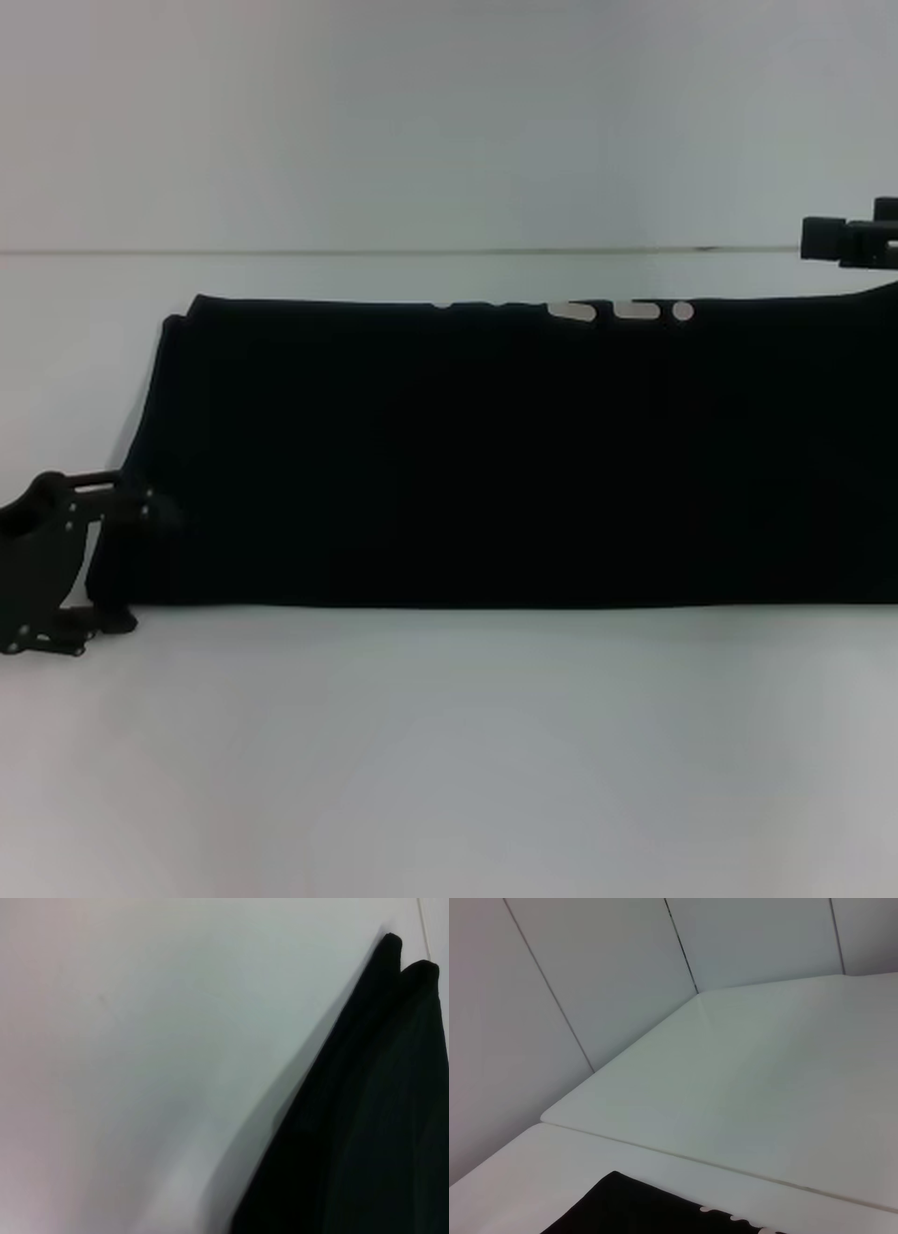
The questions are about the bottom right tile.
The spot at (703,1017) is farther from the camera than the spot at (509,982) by 0.174 meters.
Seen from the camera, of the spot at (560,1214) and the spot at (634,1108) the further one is the spot at (634,1108).
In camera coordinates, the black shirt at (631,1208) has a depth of 0.508 meters.
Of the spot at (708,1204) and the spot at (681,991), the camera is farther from the spot at (681,991).
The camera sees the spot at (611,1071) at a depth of 0.922 meters.
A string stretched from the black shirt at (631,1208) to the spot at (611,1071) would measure 0.452 meters.
